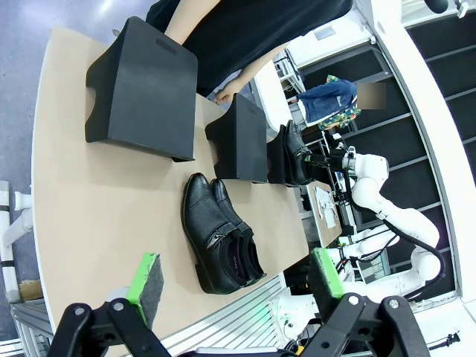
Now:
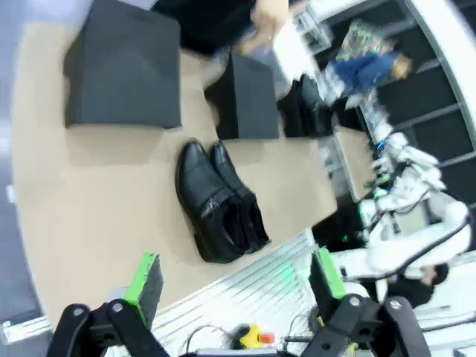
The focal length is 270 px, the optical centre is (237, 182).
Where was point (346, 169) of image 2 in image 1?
[314, 218]
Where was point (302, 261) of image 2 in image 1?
[276, 302]
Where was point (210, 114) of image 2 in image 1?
[210, 152]
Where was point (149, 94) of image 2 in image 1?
[170, 125]
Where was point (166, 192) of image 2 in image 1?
[173, 221]
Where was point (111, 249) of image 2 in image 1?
[122, 271]
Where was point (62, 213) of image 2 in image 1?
[78, 228]
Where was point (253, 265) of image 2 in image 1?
[235, 302]
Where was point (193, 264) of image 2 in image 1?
[193, 292]
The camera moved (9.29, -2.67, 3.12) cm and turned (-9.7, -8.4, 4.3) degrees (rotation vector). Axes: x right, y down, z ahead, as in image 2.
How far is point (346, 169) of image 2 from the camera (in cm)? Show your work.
Same point in image 1: (314, 218)
Lens distortion: too large to triangulate
Depth by eye ≈ 205.0 cm
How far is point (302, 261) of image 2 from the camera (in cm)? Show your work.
Same point in image 1: (276, 302)
Lens distortion: too large to triangulate
Depth by eye ≈ 110.2 cm
